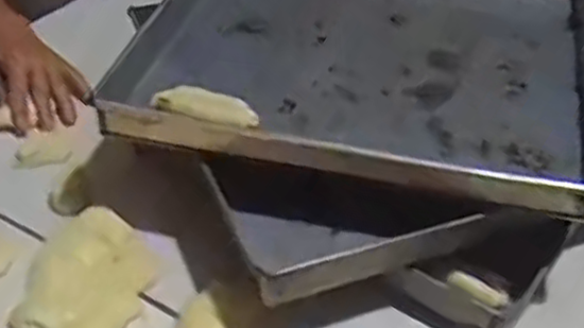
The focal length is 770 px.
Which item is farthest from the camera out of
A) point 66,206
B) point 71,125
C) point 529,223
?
point 71,125

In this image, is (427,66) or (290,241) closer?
(290,241)

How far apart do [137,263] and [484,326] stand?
32.2cm

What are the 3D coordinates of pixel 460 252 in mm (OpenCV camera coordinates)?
(154, 80, 697)

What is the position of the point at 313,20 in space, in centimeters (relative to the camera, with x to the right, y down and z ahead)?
(2.7, -17.1, 92.2)

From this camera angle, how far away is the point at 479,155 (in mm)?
723

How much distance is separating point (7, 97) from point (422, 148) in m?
0.477

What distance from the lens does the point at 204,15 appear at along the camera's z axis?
2.856ft

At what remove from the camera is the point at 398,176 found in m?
0.662

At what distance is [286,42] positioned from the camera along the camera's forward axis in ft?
2.762

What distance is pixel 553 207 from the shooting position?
0.647 meters

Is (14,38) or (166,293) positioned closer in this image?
(166,293)

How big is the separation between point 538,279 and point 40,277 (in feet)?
1.461

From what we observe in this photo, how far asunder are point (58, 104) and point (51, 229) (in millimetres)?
190

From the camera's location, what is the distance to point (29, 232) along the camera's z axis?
30.23 inches

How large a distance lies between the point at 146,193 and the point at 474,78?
392 mm

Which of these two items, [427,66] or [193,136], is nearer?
[193,136]

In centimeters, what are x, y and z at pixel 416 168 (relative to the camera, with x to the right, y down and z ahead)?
(10.6, 0.4, 64.6)

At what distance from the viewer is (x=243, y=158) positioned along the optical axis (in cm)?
68.9

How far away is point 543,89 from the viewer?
0.801 m

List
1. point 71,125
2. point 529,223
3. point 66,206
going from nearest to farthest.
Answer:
point 529,223, point 66,206, point 71,125

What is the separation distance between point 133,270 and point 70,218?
0.311 feet

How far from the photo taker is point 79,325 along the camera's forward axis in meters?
0.682
